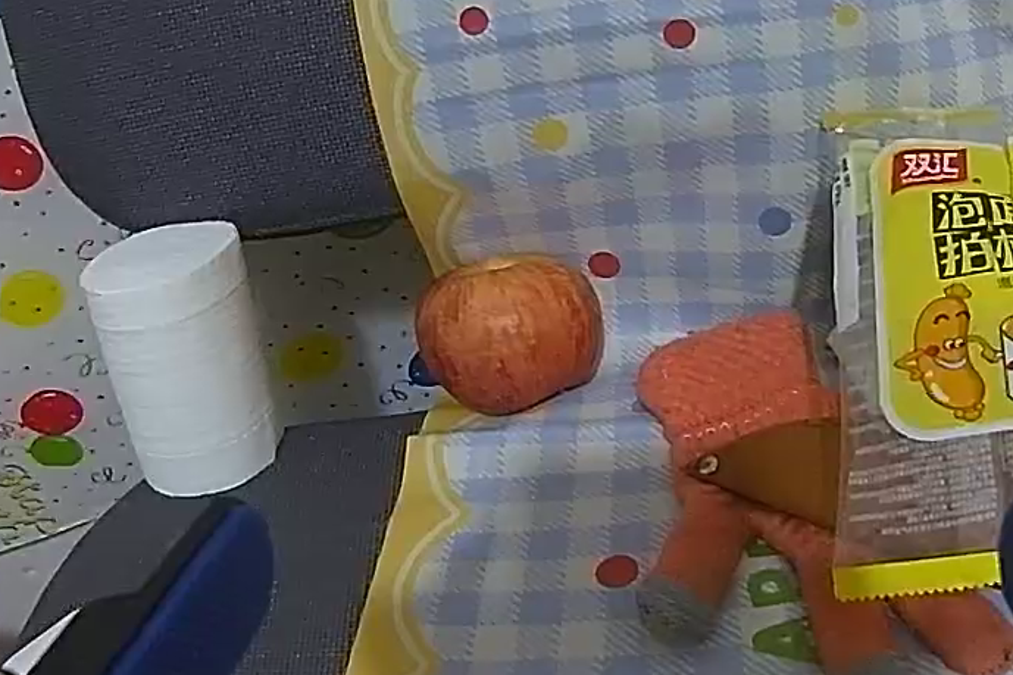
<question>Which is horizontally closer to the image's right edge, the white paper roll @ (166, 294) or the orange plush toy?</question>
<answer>the orange plush toy</answer>
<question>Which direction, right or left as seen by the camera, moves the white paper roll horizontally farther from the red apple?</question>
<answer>left</answer>
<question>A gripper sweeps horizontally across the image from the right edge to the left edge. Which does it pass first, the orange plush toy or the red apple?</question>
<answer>the orange plush toy</answer>
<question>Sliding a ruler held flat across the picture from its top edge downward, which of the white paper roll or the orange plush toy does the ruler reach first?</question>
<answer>the white paper roll</answer>
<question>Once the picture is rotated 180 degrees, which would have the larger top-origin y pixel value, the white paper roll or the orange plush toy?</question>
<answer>the white paper roll</answer>
